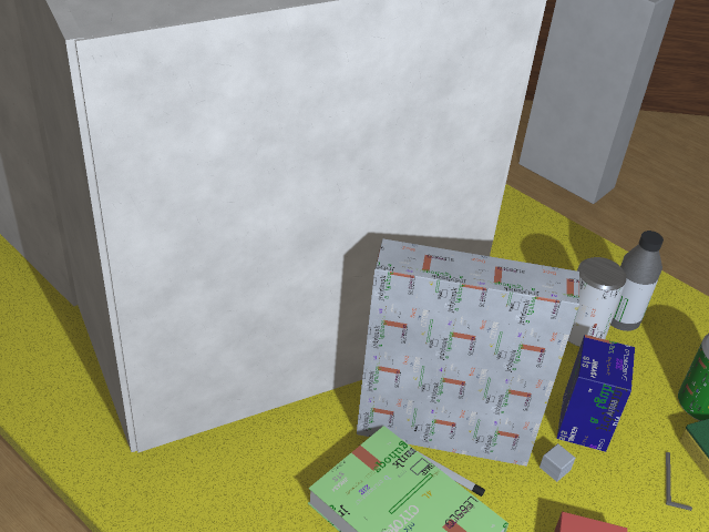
What's the depth to the can seen at (597, 297), in centimetres? Tell me briefly. -> Looks like 123.7 cm.
Work out how far the box seen at (596, 392) is from the camera's viewpoint. Use centimetres. Tell me briefly. -> 111.0 cm, roughly.
Along the viewing direction, how far away is point (593, 269), in centimetres? Tell me briefly. -> Roughly 124.9 cm.
Is the camera more than 70 cm away from point (72, 382)? Answer yes or no. -> yes
How far away does the cube seen at (557, 462) sit from the point where this was shot, in centimetres? Answer in a sentence. -> Its depth is about 112.1 cm.
From the camera, how far is point (681, 452), in centimetres? Answer in a sentence. -> It's 118.0 cm away.
Could you tell me how far apart point (593, 269) and the cube seen at (557, 462) really are, in centimetres? Answer in a sentence. -> My estimate is 27.9 cm.
